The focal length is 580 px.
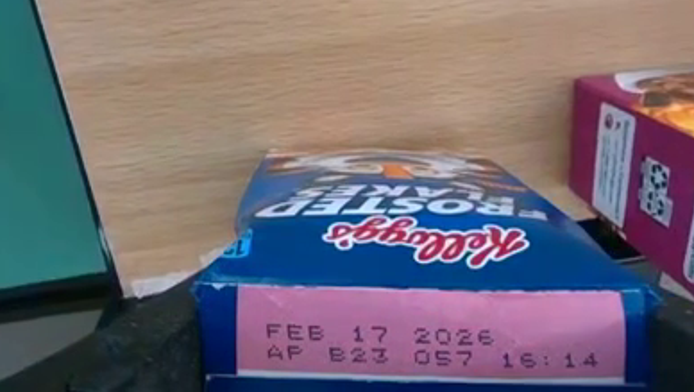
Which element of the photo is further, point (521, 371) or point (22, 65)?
point (22, 65)

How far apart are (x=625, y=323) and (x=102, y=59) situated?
0.519 feet

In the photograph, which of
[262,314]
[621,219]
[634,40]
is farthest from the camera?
[634,40]

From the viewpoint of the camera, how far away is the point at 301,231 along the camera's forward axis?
0.10 metres

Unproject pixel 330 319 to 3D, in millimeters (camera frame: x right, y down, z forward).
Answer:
(-2, 16, 78)

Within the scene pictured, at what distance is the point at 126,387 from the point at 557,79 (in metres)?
0.18

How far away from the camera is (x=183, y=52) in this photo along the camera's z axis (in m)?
0.18

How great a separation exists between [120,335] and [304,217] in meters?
0.04

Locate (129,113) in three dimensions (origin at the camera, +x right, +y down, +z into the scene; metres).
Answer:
(-0.068, -0.026, 0.182)

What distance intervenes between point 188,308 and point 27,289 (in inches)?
8.17

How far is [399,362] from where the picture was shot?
0.256 feet

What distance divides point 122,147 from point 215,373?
0.414ft

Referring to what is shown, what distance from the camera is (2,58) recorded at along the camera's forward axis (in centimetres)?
21.2

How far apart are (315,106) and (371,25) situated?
3.1 centimetres

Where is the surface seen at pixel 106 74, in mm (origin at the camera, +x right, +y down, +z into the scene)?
(-73, -37, 177)

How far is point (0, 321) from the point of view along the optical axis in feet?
0.85

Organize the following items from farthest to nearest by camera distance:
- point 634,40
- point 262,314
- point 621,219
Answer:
point 634,40 → point 621,219 → point 262,314

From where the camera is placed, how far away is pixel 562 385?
0.08 meters

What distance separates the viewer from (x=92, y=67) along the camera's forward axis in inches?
6.90

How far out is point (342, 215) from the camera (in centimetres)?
10.3

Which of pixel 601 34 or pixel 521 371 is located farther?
pixel 601 34

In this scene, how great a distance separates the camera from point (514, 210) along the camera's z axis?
10.8cm

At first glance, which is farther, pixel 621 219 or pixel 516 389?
pixel 621 219
